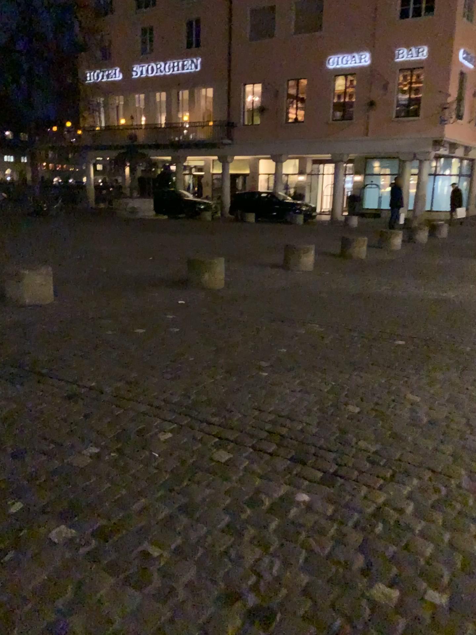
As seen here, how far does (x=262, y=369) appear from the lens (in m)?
3.79

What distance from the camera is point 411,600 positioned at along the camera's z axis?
1656mm

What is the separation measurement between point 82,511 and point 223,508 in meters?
0.56

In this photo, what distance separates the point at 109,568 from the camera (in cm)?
179

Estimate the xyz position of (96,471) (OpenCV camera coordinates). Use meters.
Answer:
(-0.64, 0.73, 2.39)

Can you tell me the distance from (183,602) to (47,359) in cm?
271

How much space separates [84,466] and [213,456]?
60 cm

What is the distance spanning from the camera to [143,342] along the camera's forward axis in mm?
4418

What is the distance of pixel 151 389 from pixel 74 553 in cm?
155

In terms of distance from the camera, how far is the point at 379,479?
7.74 ft

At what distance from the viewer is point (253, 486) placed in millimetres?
2283

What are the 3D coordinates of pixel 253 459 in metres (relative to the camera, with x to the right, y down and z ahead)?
(0.08, 0.71, 2.51)

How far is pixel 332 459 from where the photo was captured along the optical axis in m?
2.53

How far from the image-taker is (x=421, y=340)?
4.55 metres

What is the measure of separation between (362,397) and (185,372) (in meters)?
1.22

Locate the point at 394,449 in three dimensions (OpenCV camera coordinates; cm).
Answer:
(79, 69, 264)

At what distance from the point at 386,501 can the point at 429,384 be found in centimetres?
151

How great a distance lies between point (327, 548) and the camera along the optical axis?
1.90 metres
